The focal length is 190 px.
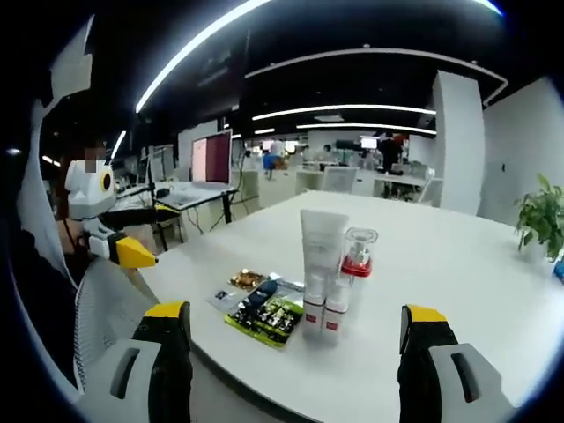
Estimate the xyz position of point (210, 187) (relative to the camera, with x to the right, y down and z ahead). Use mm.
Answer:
(-376, -151, 776)

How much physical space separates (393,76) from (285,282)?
399.5cm

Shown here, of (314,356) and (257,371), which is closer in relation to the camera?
(257,371)

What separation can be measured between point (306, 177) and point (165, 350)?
9.585 ft

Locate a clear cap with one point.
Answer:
(355, 251)

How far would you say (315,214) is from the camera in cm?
22.4

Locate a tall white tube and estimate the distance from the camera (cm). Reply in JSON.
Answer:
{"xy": [321, 245], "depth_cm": 22.7}

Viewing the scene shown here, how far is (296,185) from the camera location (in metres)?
2.79

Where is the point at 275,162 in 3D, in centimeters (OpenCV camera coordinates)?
(-30.6, -99.7, 309.3)

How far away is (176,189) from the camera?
32.52 inches

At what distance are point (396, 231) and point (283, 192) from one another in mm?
2435

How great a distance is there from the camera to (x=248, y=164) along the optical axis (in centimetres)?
344.8

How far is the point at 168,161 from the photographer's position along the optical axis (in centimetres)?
396.2

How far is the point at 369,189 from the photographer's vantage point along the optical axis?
2.36m

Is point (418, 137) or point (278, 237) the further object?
point (418, 137)

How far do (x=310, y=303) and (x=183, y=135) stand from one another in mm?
4855

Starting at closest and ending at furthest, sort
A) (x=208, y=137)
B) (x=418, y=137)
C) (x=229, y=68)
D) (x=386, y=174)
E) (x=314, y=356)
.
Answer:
(x=314, y=356) → (x=229, y=68) → (x=208, y=137) → (x=386, y=174) → (x=418, y=137)

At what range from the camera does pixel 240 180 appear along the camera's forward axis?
11.888ft

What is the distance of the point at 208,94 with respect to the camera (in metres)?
0.56
